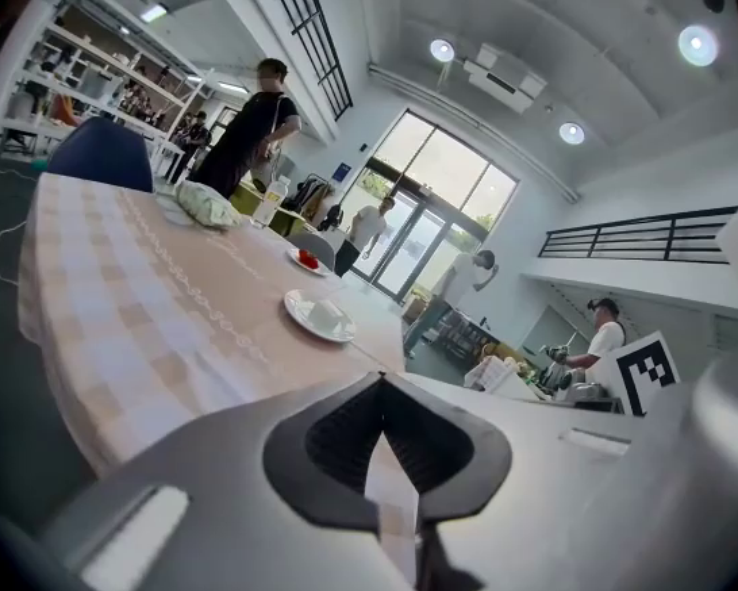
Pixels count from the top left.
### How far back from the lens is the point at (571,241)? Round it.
3.0 meters

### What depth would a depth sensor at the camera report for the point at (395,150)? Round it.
4.1 meters

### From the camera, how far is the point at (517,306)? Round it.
4.1 meters

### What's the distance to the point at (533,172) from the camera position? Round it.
3.5 meters

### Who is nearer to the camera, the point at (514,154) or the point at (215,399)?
the point at (215,399)

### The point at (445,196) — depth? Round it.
4.2 meters

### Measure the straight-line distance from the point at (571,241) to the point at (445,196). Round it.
3.0 meters

